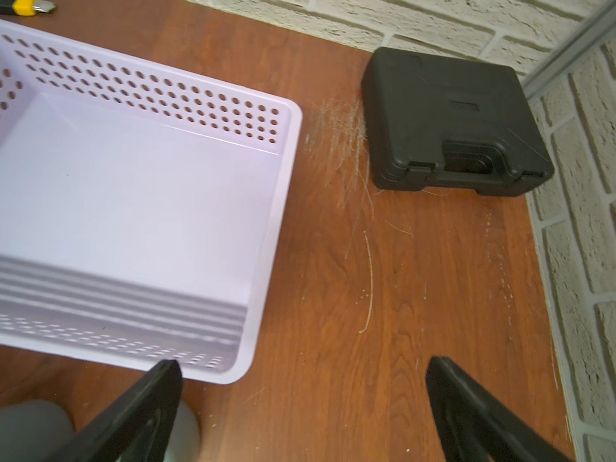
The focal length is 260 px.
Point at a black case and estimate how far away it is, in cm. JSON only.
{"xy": [452, 130], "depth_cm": 33.0}
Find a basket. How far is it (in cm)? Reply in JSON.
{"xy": [121, 162], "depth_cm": 30.5}
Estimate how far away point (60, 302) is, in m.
0.250
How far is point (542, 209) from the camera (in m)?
0.444
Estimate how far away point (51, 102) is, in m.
0.315
